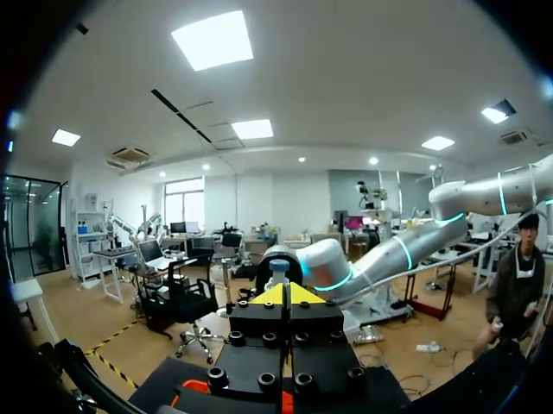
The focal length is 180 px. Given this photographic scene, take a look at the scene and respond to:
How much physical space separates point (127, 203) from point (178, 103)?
373.9 cm

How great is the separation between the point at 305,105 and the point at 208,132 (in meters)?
1.61

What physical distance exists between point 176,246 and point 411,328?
5.31m

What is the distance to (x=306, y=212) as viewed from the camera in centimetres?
502.1

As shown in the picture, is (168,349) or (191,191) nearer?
(168,349)

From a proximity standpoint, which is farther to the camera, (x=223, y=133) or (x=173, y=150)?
(x=173, y=150)

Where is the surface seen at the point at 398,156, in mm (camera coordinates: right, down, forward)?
(2753, -1438, 3665)

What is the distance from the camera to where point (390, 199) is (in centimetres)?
506.6

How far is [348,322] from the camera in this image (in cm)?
134.3

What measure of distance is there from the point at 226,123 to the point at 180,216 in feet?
12.90

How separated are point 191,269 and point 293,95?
404.2 centimetres

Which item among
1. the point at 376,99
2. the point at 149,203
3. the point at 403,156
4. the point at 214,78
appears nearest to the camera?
the point at 214,78

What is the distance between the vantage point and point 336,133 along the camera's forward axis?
2.96 meters

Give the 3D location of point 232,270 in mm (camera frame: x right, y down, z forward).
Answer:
(-1011, 1064, 3361)

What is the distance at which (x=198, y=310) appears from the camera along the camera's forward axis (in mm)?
1190

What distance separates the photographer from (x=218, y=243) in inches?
159.62

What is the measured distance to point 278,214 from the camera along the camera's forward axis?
5.00 meters

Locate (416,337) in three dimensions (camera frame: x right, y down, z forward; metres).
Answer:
(1.262, 1.177, 1.125)

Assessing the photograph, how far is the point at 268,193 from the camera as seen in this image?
4.99 meters

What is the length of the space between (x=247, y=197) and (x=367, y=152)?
3.31 meters

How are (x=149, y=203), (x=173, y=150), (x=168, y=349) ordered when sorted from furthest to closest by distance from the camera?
(x=149, y=203) → (x=173, y=150) → (x=168, y=349)

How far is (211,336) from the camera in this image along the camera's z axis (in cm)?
139.0

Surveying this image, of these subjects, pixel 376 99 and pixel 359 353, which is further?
pixel 376 99
